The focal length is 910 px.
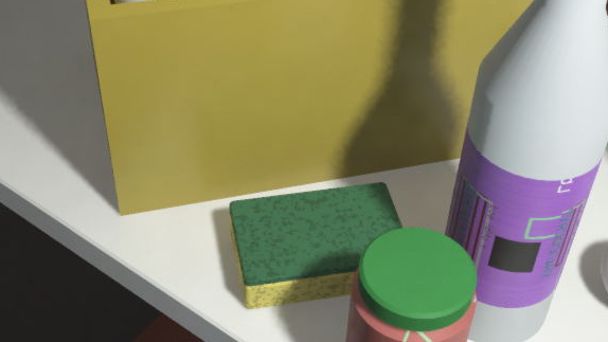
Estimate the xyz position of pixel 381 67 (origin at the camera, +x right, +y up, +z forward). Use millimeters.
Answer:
(54, 71, 622)

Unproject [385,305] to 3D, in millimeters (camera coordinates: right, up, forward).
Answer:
(42, -70, 471)

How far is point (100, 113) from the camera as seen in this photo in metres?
0.734

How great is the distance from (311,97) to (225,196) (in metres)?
0.104

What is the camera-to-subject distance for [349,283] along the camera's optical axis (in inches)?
23.55

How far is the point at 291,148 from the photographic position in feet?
2.144

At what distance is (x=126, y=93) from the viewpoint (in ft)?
1.903

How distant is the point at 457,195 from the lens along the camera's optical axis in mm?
535

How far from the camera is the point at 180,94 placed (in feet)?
1.944

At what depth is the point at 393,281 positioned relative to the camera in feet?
1.579

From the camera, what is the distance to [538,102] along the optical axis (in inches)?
17.78

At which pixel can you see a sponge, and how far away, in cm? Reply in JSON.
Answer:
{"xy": [306, 241], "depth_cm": 60.1}

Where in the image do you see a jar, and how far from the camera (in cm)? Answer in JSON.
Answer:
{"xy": [408, 324], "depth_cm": 47.1}
